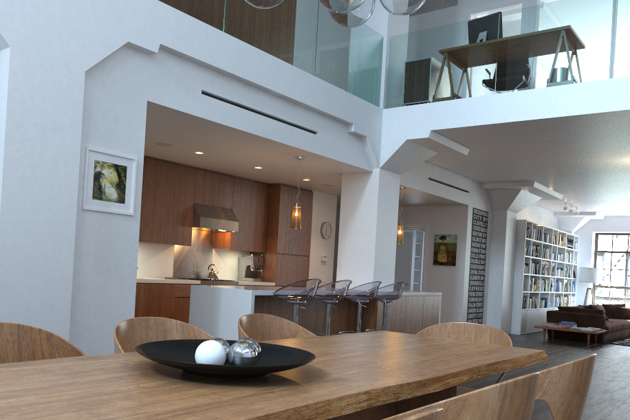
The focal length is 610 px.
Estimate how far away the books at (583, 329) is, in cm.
1152.1
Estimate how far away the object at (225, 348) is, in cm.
204.2
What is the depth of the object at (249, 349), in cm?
205.7
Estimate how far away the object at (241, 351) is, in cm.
195.6
